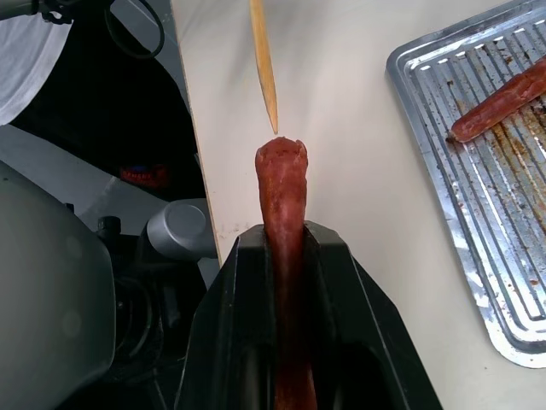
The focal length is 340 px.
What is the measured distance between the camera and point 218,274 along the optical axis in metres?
0.074

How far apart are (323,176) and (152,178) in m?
0.654

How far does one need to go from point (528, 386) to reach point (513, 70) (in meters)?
0.195

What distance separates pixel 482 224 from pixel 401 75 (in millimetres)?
121

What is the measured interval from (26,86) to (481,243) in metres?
0.623

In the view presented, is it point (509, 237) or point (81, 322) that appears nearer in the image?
point (509, 237)

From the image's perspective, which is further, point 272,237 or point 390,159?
point 390,159

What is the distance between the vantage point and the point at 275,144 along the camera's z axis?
9.8 centimetres

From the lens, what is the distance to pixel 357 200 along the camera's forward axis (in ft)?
0.832

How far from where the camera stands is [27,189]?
0.246 metres

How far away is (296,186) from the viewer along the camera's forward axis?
0.302 feet

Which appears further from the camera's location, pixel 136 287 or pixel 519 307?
pixel 136 287

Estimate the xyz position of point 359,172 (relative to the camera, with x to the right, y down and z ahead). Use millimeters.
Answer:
(71, -24, 259)

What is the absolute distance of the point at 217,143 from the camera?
31.6cm

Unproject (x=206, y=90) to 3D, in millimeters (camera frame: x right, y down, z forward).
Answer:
(-63, -117, 346)

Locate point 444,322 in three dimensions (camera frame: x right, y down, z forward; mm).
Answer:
(111, 74, 208)

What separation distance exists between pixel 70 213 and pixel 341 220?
23.5 centimetres

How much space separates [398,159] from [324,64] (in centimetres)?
11.8

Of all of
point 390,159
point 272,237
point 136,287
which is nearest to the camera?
point 272,237

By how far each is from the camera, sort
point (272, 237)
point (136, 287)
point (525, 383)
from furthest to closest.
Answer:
point (136, 287)
point (525, 383)
point (272, 237)

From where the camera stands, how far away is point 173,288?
40.9 centimetres

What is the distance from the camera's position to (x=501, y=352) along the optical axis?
0.601 ft

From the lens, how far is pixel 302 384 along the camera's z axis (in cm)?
7.7
